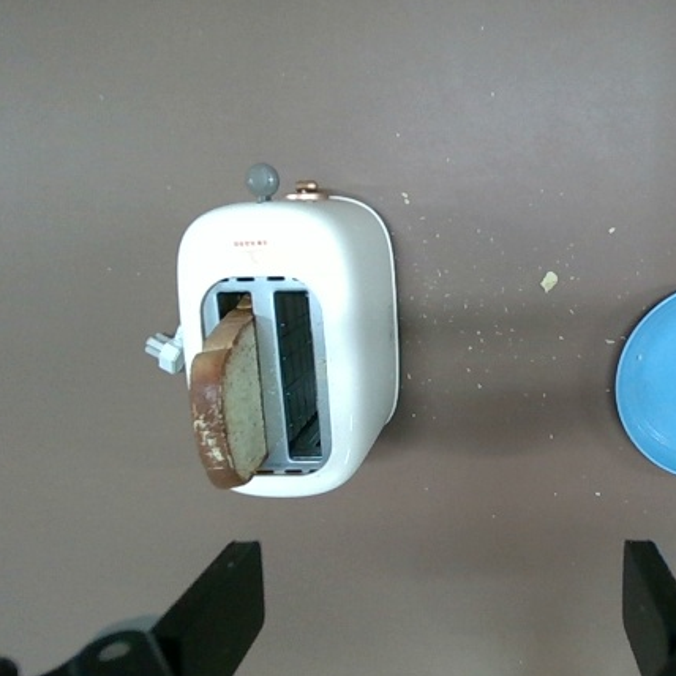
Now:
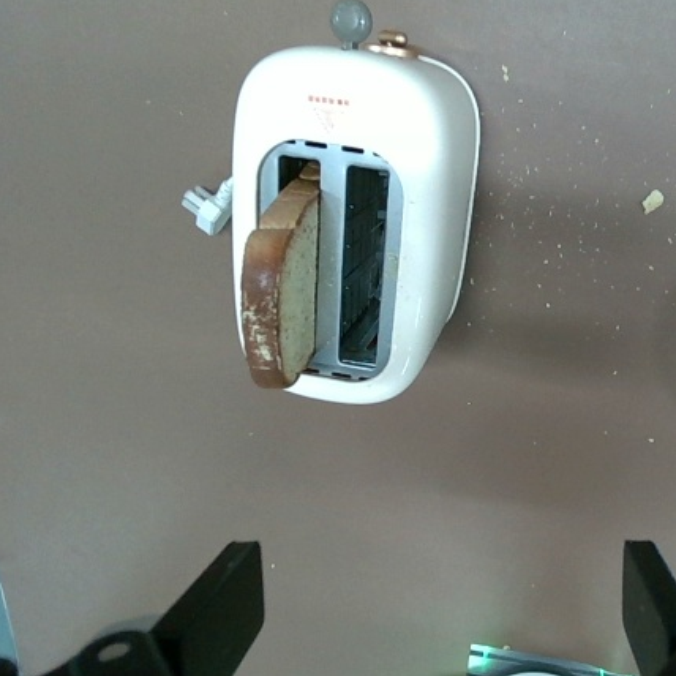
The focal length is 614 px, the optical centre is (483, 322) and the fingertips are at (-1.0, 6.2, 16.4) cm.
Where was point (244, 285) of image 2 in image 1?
[192, 399]
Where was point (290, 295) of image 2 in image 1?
[234, 403]
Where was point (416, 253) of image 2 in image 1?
[340, 353]
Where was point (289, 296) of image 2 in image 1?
[234, 403]
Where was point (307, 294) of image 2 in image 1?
[252, 403]
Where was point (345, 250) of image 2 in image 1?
[281, 362]
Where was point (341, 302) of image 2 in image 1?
[285, 407]
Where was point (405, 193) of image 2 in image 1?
[322, 305]
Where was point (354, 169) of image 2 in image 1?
[280, 294]
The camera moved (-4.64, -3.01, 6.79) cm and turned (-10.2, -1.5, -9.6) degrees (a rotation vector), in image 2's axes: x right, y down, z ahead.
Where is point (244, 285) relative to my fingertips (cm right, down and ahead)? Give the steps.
Match in image 1: (192, 399)
Lens distortion: small
With the camera's turn undone = (192, 399) rotated by (10.2, 1.5, 9.6) degrees = (212, 242)
Disparity in y = 242 - 285 = -43 px
Pixels from centre = 242 - 322 = -80 px
Depth = (focal length * move down - pixels from centre * move ahead) / disparity = (614 * (-3.01) - (-80) * 6.79) / (-43) = (-1848.14 - (-543.2)) / (-43) = -1304.94 / (-43) = 30.3 cm
Right of the camera = (x - centre x) * depth / focal length = (244 - 483) * 30.3 / 614 = -11.8 cm
Down from the camera = (y - centre y) * depth / focal length = (285 - 322) * 30.3 / 614 = -1.8 cm
Offset = (right, down, depth) - fingertips = (-11.8, -1.8, 30.3) - (-1.0, 6.2, 16.4) = (-10.8, -8.0, 13.9) cm
Between the fingers? no
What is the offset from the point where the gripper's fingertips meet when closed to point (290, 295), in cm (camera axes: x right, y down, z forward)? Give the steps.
Match in image 1: (234, 403)
Lens distortion: small
With the camera's turn undone = (234, 403) rotated by (10.2, 1.5, 9.6) degrees = (252, 253)
Disparity in y = 253 - 295 = -42 px
Pixels from centre = 253 - 322 = -69 px
Depth = (focal length * move down - pixels from centre * move ahead) / disparity = (614 * (-3.01) - (-69) * 6.79) / (-42) = (-1848.14 - (-468.51)) / (-42) = -1379.63 / (-42) = 32.8 cm
Right of the camera = (x - centre x) * depth / focal length = (290 - 483) * 32.8 / 614 = -10.3 cm
Down from the camera = (y - centre y) * depth / focal length = (295 - 322) * 32.8 / 614 = -1.4 cm
Offset = (right, down, depth) - fingertips = (-10.3, -1.4, 32.8) - (-1.0, 6.2, 16.4) = (-9.3, -7.6, 16.4) cm
Between the fingers? no
